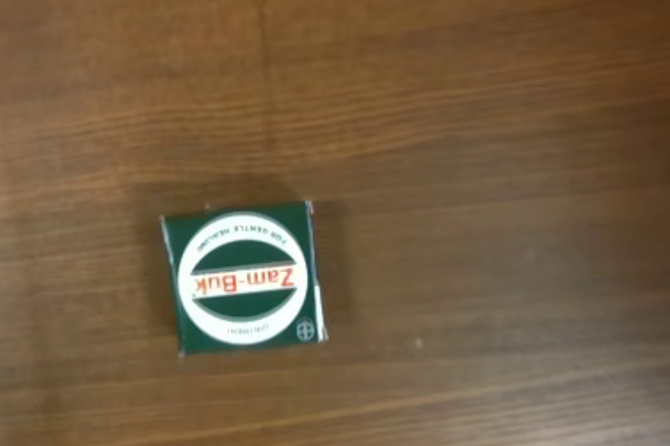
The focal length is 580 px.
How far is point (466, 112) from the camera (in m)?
0.268
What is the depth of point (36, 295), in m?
0.278
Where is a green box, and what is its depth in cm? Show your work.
Pixel: (239, 249)
Edges: (172, 287), (315, 271)
Apparent span = √((315 - 172)² + (287 - 271)²) = 144 px
Real span ≈ 6.2 cm
Depth = focal length · real span / apparent span = 580 · 6.2 / 144 = 25.0 cm
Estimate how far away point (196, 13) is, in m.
0.262
